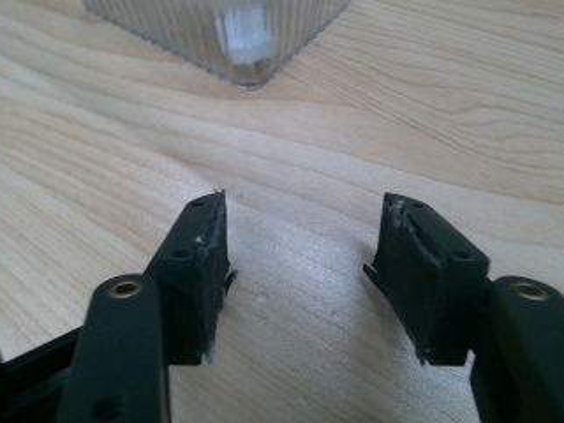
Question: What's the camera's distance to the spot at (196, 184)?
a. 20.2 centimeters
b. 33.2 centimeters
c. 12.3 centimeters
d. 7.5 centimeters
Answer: c. 12.3 centimeters

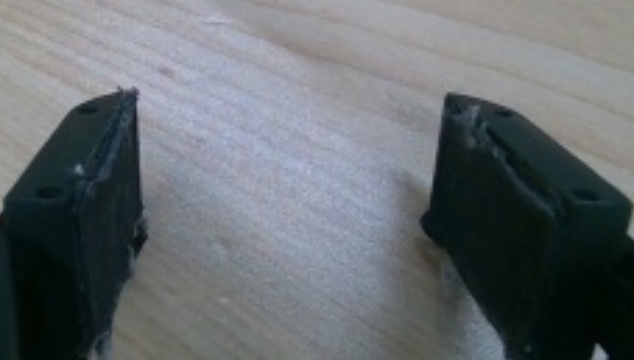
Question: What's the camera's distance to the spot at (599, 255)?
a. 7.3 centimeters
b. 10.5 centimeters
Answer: a. 7.3 centimeters

